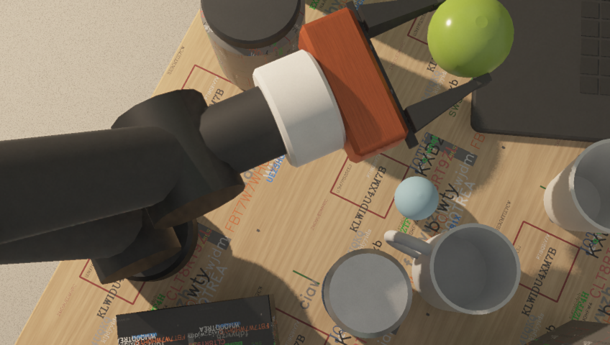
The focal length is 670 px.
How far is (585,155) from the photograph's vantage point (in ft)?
1.83

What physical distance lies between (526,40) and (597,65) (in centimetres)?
7.0

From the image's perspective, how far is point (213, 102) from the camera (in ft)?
2.12

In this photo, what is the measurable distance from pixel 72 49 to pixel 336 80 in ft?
3.32

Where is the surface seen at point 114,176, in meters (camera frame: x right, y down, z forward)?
(-0.107, 0.002, 0.376)

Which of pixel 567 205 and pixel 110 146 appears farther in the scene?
pixel 567 205

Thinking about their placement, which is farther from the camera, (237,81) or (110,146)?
(237,81)

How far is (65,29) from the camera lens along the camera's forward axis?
1.33 meters

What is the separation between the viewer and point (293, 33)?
0.54 meters

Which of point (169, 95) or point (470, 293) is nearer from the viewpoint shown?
point (169, 95)

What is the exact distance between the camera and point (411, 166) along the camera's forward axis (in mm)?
635

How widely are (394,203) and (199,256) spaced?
0.19 metres

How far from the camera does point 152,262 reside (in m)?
0.54

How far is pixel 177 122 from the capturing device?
433 millimetres

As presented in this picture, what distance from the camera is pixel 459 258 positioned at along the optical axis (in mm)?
615

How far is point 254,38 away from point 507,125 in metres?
0.26

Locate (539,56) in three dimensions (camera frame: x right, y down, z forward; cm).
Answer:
(22.4, -11.1, 64.0)
